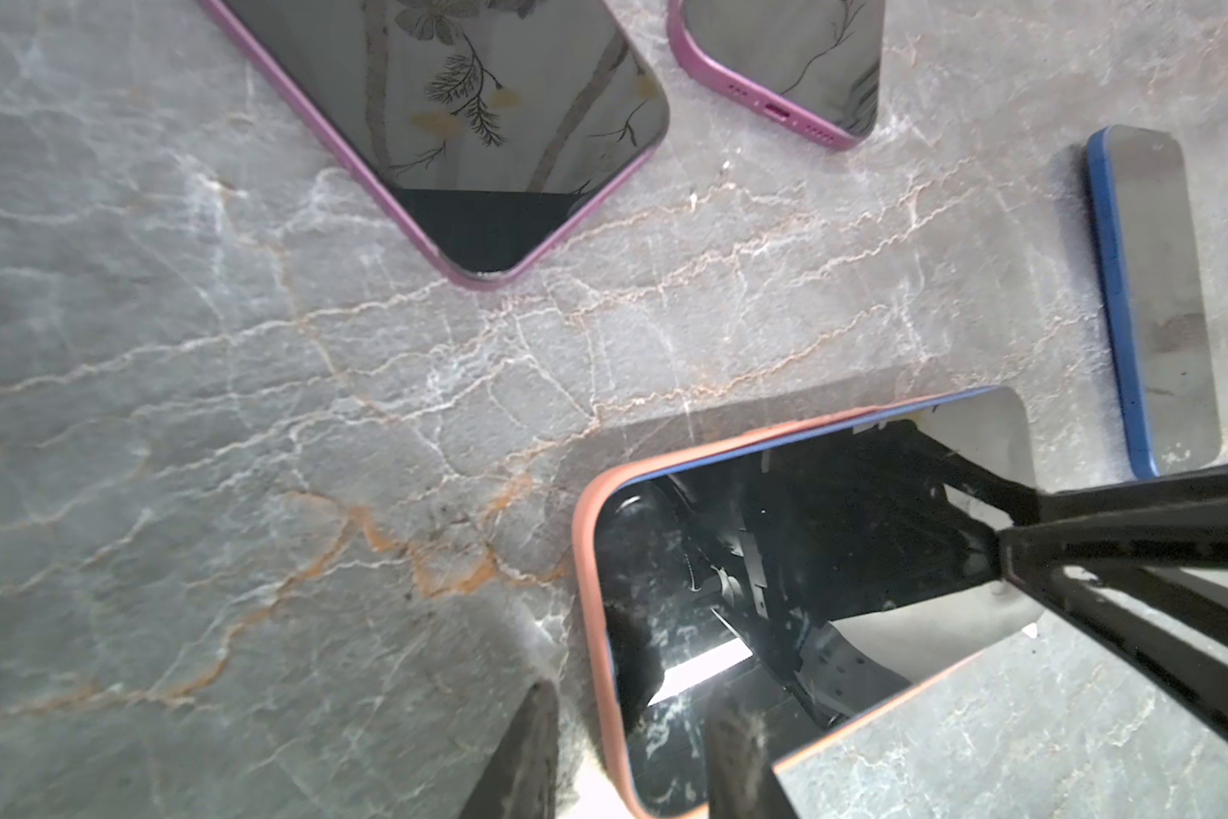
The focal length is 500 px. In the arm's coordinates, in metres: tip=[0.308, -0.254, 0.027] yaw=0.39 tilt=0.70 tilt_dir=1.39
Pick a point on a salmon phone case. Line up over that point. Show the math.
Salmon phone case: at (805, 429)
Spot straight below the gripper: (612, 695)
Error right in the picture ≈ 0.054 m
Error up in the picture ≈ 0.053 m
Picture right, in the arm's axes = (cos(yaw), sin(yaw)) = (cos(0.39), sin(0.39)) = (0.925, 0.380)
Picture up, in the arm's axes = (-sin(yaw), cos(yaw)) = (-0.380, 0.925)
Move = error right * picture right + error up * picture up = 0.054 * (0.925, 0.380) + 0.053 * (-0.380, 0.925) = (0.030, 0.070) m
New position = tip + move = (0.308, -0.254) + (0.030, 0.070) = (0.338, -0.184) m
Distance to move = sqrt(0.030^2 + 0.070^2) = 0.076 m
Lined up to begin with (within 0.02 m)? 0.076 >= 0.02, so no
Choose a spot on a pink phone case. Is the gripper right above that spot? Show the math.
Pink phone case: at (264, 59)
Spot straight below the gripper: (612, 695)
Error right in the picture ≈ -0.066 m
Error up in the picture ≈ 0.113 m
Picture right, in the arm's axes = (cos(yaw), sin(yaw)) = (cos(0.39), sin(0.39)) = (0.925, 0.380)
Picture up, in the arm's axes = (-sin(yaw), cos(yaw)) = (-0.380, 0.925)
Move = error right * picture right + error up * picture up = -0.066 * (0.925, 0.380) + 0.113 * (-0.380, 0.925) = (-0.104, 0.079) m
New position = tip + move = (0.308, -0.254) + (-0.104, 0.079) = (0.204, -0.175) m
Distance to move = sqrt((-0.104)^2 + 0.079^2) = 0.131 m
Lined up (within 0.02 m)? 0.131 >= 0.02, so no
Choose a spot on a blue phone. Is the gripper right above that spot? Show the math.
Blue phone: at (1136, 158)
Spot straight below the gripper: (612, 695)
Error right in the picture ≈ 0.247 m
Error up in the picture ≈ 0.172 m
Picture right, in the arm's axes = (cos(yaw), sin(yaw)) = (cos(0.39), sin(0.39)) = (0.925, 0.380)
Picture up, in the arm's axes = (-sin(yaw), cos(yaw)) = (-0.380, 0.925)
Move = error right * picture right + error up * picture up = 0.247 * (0.925, 0.380) + 0.172 * (-0.380, 0.925) = (0.163, 0.253) m
New position = tip + move = (0.308, -0.254) + (0.163, 0.253) = (0.471, -0.001) m
Distance to move = sqrt(0.163^2 + 0.253^2) = 0.301 m
Lined up (within 0.02 m)? 0.301 >= 0.02, so no
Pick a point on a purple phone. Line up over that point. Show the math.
Purple phone: at (781, 47)
Spot straight below the gripper: (612, 695)
Error right in the picture ≈ 0.053 m
Error up in the picture ≈ 0.156 m
Picture right, in the arm's axes = (cos(yaw), sin(yaw)) = (cos(0.39), sin(0.39)) = (0.925, 0.380)
Picture up, in the arm's axes = (-sin(yaw), cos(yaw)) = (-0.380, 0.925)
Move = error right * picture right + error up * picture up = 0.053 * (0.925, 0.380) + 0.156 * (-0.380, 0.925) = (-0.010, 0.164) m
New position = tip + move = (0.308, -0.254) + (-0.010, 0.164) = (0.298, -0.090) m
Distance to move = sqrt((-0.010)^2 + 0.164^2) = 0.164 m
Lined up to begin with (within 0.02 m)? 0.164 >= 0.02, so no
